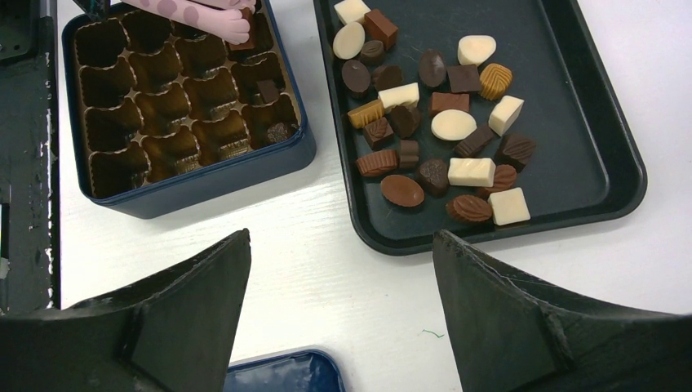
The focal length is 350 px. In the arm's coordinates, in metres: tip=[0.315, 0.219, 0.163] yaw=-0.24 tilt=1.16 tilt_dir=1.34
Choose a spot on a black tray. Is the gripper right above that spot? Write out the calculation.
Black tray: pixel (583, 179)
Spot straight below the gripper: (349, 266)
Gap right in the image ≈ 0.206 m
Gap up in the image ≈ 0.073 m
Image right, in the arm's axes = (cos(yaw), sin(yaw)) = (cos(-0.24), sin(-0.24)) = (0.971, -0.238)
Image up, in the arm's axes = (-sin(yaw), cos(yaw)) = (0.238, 0.971)
Move = gap right × image right + gap up × image up = 0.206 × (0.971, -0.238) + 0.073 × (0.238, 0.971) = (0.217, 0.022) m
Target = tip + move = (0.315, 0.219) + (0.217, 0.022) = (0.532, 0.241) m
Length of the move = √(0.217² + 0.022²) = 0.218 m
Lined up (within 0.02 m)? 0.218 ≥ 0.02, so no
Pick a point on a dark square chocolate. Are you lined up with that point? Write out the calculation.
Dark square chocolate: pixel (464, 77)
Spot straight below the gripper: (349, 266)
Gap right in the image ≈ 0.107 m
Gap up in the image ≈ 0.166 m
Image right, in the arm's axes = (cos(yaw), sin(yaw)) = (cos(-0.24), sin(-0.24)) = (0.971, -0.238)
Image up, in the arm's axes = (-sin(yaw), cos(yaw)) = (0.238, 0.971)
Move = gap right × image right + gap up × image up = 0.107 × (0.971, -0.238) + 0.166 × (0.238, 0.971) = (0.143, 0.136) m
Target = tip + move = (0.315, 0.219) + (0.143, 0.136) = (0.458, 0.355) m
Length of the move = √(0.143² + 0.136²) = 0.197 m
Lined up (within 0.02 m)? 0.197 ≥ 0.02, so no
